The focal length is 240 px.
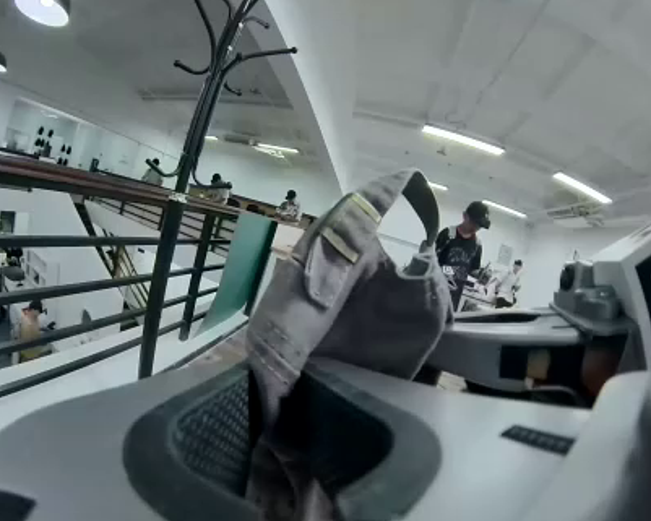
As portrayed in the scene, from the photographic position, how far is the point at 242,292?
193.8 cm

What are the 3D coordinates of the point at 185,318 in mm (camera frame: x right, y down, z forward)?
(-840, 379, 1333)

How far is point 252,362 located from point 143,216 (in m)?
5.614

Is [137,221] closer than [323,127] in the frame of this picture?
No

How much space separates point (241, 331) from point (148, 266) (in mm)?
4277

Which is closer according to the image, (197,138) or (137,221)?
(197,138)

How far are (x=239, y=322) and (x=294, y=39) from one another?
225.5cm

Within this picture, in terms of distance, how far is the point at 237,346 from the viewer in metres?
1.752

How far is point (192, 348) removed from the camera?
1.353 m

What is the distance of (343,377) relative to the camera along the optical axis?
90 millimetres

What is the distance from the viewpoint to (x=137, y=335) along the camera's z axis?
102.2cm

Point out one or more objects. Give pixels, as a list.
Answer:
- cloth (353, 294)

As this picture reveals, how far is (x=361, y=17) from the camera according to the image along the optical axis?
6.733ft

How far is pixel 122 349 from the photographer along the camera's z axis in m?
0.884

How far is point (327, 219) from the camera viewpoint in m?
0.103

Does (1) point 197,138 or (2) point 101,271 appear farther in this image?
(2) point 101,271

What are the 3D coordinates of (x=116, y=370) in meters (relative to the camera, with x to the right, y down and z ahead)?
(-0.876, 0.514, 0.782)

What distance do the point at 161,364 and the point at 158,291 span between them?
0.776m
